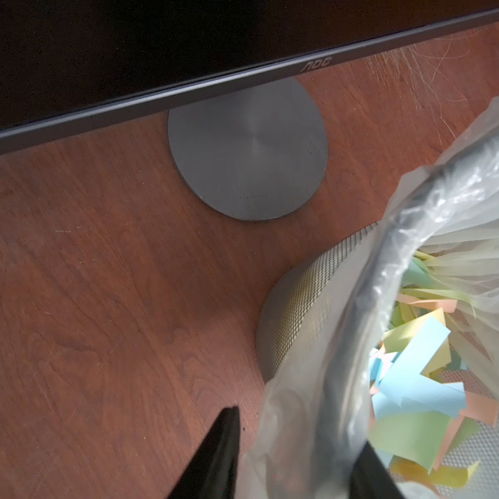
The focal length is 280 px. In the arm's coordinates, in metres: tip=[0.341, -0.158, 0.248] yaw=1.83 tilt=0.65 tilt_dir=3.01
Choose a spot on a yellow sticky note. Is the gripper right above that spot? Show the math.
Yellow sticky note: pixel (398, 337)
Where the gripper would land: (288, 410)
Error right in the picture ≈ 0.115 m
Error up in the picture ≈ 0.005 m
Picture right, in the arm's axes = (cos(yaw), sin(yaw)) = (cos(1.83), sin(1.83)) = (-0.256, 0.967)
Picture up, in the arm's axes = (-sin(yaw), cos(yaw)) = (-0.967, -0.256)
Move = error right × picture right + error up × picture up = 0.115 × (-0.256, 0.967) + 0.005 × (-0.967, -0.256) = (-0.034, 0.110) m
Goal = tip + move = (0.341, -0.158) + (-0.034, 0.110) = (0.307, -0.048) m
Distance to move = √((-0.034)² + 0.110²) = 0.115 m
Lined up (within 0.02 m)? 0.115 ≥ 0.02, so no
